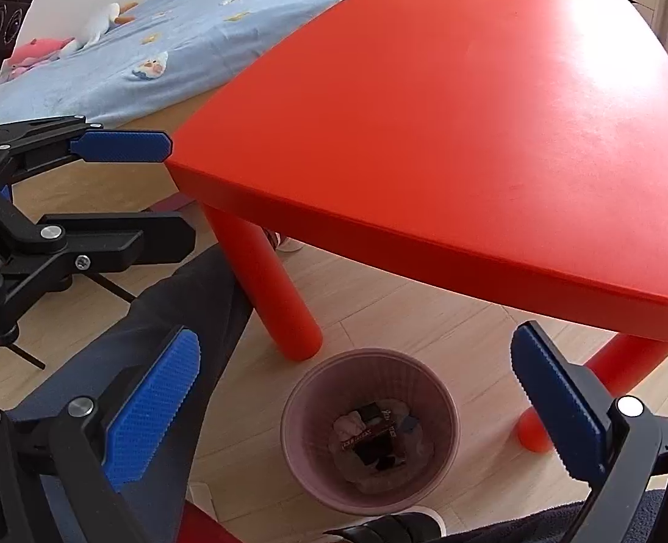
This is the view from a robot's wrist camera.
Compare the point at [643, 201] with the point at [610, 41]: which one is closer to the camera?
point at [643, 201]
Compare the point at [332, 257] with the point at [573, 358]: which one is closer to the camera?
point at [573, 358]
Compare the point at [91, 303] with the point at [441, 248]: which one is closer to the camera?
point at [441, 248]
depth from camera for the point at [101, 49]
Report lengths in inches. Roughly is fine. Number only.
39
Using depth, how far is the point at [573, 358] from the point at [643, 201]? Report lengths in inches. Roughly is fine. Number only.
20
